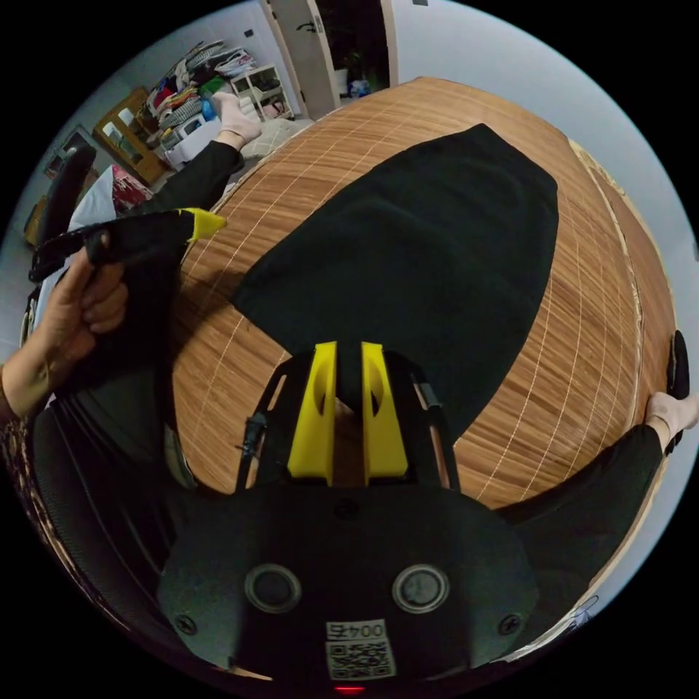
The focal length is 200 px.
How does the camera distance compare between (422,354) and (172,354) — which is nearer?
(422,354)

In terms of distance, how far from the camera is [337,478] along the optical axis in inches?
7.93

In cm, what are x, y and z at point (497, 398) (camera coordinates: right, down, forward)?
(16.5, 4.9, 19.3)

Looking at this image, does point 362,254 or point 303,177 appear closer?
point 362,254

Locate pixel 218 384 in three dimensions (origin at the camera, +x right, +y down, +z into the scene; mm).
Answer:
(-177, 39, 236)

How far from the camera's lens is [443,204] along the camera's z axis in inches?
8.81

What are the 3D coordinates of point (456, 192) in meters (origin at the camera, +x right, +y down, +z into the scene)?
(0.158, -0.244, 0.225)

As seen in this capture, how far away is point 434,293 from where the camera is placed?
21.0cm

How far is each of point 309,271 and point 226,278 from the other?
5.38 inches

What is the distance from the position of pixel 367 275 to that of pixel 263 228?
187mm

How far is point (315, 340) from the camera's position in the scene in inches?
8.66

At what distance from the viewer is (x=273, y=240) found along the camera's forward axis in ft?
0.835

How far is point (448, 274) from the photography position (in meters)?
0.210

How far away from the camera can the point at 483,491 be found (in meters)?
0.179

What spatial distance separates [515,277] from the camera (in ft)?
0.657

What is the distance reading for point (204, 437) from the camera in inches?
9.11

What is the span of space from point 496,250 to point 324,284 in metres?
0.231

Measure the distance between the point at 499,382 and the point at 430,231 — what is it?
0.201 meters

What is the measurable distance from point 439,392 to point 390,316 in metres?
0.095

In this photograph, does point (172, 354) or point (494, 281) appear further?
point (172, 354)

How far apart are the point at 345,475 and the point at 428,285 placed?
0.230 m
